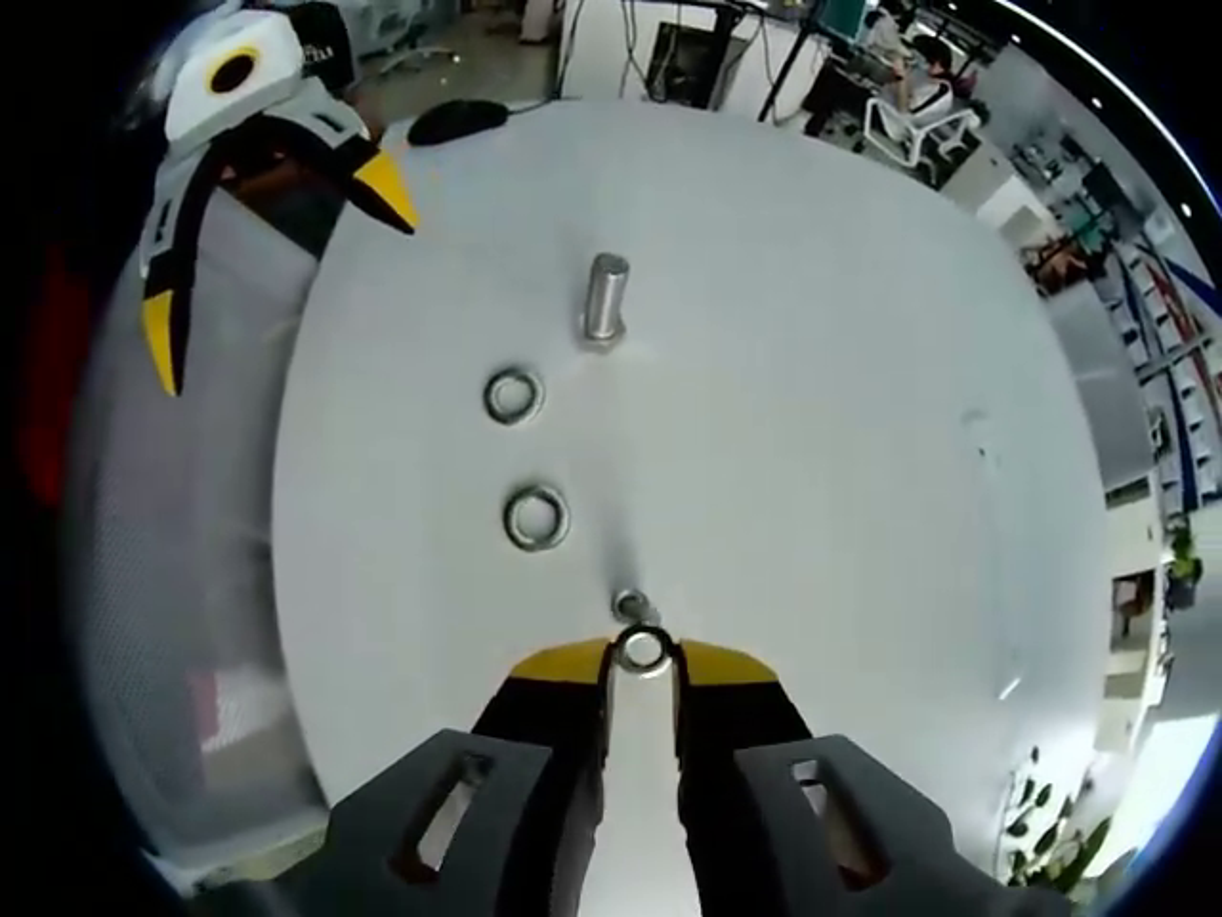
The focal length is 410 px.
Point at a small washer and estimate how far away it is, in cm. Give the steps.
Position in the image: (531, 497)
Opposite edges: (528, 486), (544, 549)
Apparent span = sqrt((544 - 528)^2 + (549 - 486)^2) = 65 px
True span: about 3.4 cm
Depth = focal length * true span / apparent span = 410 * 3.4 / 65 = 21.4 cm
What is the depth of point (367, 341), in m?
0.221
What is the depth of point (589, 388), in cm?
23.3
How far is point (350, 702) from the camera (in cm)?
16.4
